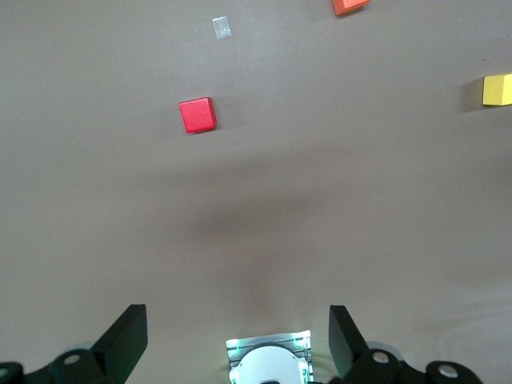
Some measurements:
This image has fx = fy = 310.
Operator: On a mirror-reversed display of this view, which side of the yellow cube located at x=497, y=84 would the small matte deep-red cube located at x=198, y=112 show up on, right or left?
Robot: right
Operator: Rotate the picture 270 degrees clockwise. Does the small matte deep-red cube located at x=198, y=112 end up below or above the yellow cube located at x=497, y=84?
Robot: below
